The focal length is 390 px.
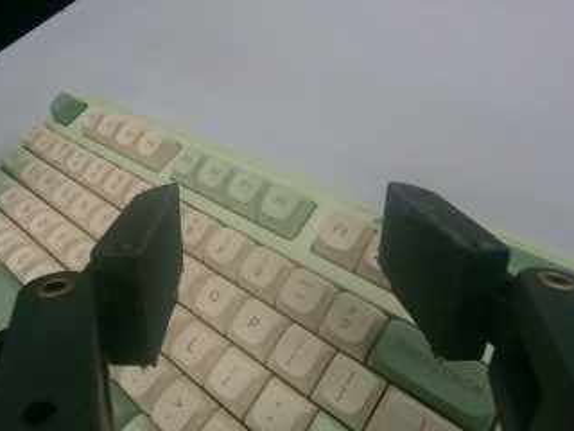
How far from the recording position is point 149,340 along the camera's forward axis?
0.074m

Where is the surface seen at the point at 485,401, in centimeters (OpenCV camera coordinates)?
(5.4, 5.1, 11.1)

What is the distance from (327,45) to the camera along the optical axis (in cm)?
29.1

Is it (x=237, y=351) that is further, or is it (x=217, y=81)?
(x=217, y=81)

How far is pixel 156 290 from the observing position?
77 mm

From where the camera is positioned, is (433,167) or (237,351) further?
(433,167)

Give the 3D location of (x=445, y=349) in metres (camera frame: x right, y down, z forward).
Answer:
(0.032, 0.027, 0.081)

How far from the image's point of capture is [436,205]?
91mm

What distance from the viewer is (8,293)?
0.170m

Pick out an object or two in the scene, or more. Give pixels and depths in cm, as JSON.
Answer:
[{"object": "Backspace key", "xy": [436, 369], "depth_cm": 11.8}]

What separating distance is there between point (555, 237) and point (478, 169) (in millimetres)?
46

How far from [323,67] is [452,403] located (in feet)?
0.744

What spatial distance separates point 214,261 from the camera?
0.155 meters

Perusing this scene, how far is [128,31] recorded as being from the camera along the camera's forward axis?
370 millimetres

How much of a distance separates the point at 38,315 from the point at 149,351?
0.022 metres

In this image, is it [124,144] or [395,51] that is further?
[395,51]

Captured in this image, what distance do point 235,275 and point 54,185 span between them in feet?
0.411

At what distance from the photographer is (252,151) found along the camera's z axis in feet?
0.781
